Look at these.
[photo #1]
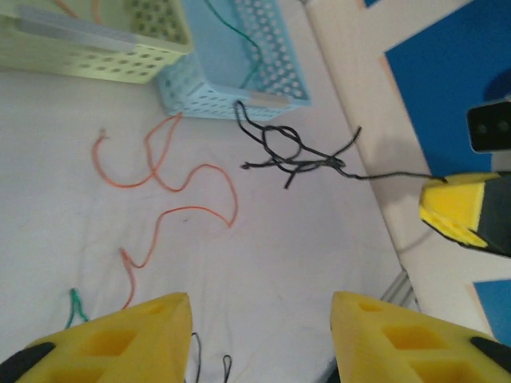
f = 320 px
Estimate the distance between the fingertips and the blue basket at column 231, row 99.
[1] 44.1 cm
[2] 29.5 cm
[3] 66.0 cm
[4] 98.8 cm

2

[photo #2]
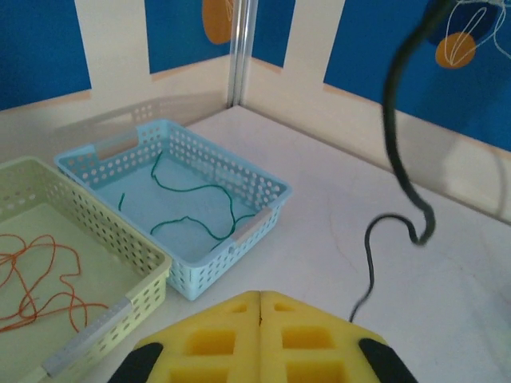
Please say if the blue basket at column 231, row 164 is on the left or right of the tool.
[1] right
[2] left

2

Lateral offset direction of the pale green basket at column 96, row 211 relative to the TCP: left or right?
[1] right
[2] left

2

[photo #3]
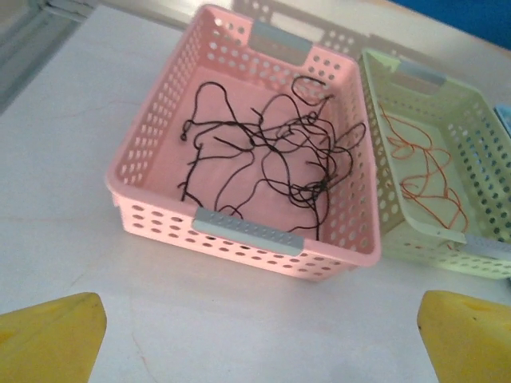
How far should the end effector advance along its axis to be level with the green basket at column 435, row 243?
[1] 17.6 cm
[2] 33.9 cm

1

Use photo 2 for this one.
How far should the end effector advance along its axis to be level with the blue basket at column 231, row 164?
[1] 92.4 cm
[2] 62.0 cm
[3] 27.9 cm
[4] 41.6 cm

4

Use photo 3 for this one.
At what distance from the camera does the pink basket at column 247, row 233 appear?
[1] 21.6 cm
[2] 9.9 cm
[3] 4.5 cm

1

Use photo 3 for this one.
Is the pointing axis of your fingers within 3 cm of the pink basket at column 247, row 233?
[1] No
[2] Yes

1

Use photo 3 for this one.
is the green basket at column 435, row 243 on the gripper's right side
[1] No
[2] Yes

2

